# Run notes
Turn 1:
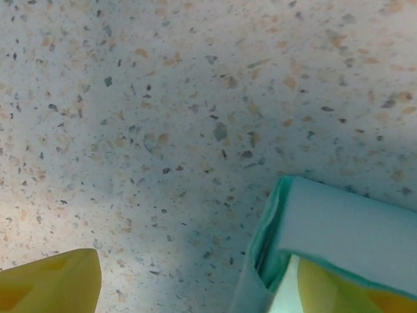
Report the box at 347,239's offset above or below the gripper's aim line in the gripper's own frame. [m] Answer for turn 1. up: 0.021 m
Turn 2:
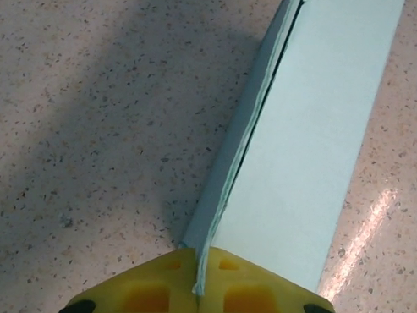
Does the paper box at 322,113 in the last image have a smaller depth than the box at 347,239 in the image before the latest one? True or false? false
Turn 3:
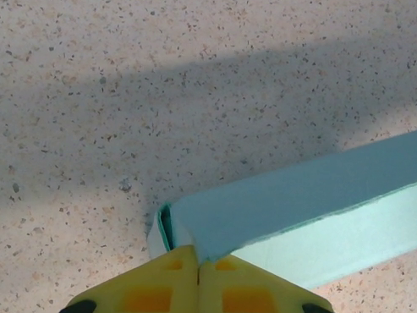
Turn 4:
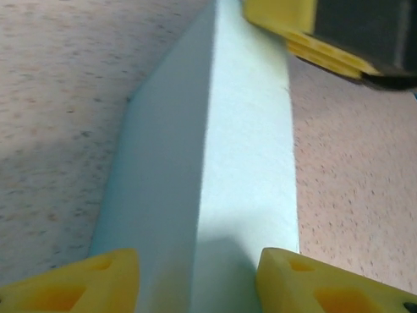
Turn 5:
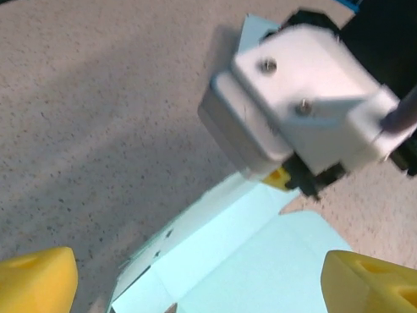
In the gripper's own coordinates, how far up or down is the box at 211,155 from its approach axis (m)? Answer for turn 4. up: 0.023 m
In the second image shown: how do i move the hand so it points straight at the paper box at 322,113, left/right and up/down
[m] right: 0.042 m; up: 0.031 m
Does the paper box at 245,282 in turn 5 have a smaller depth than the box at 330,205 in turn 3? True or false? false
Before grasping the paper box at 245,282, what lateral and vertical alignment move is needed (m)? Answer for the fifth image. right: 0.043 m; down: 0.174 m
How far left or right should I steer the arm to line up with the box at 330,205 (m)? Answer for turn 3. right: 0.042 m
